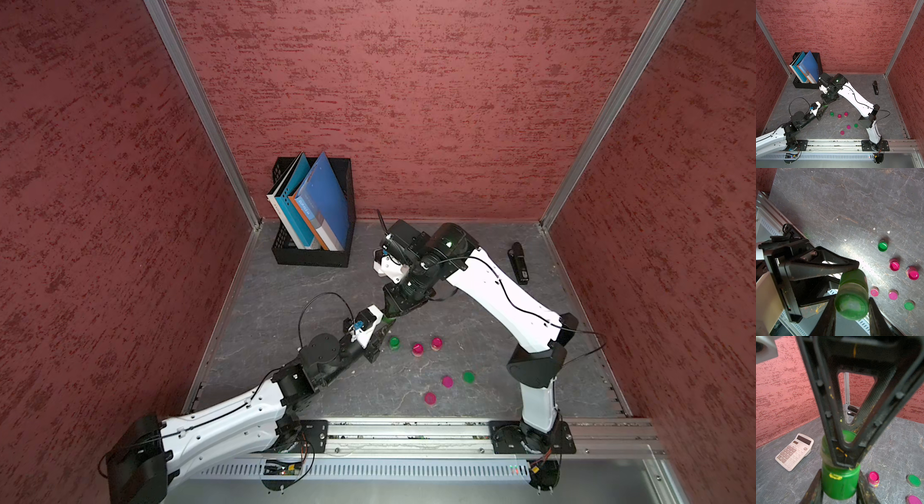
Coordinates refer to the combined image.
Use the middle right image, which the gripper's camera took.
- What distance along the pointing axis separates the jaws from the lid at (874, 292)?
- 19.9 centimetres.
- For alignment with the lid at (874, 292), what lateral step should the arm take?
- It's 8.5 centimetres right.
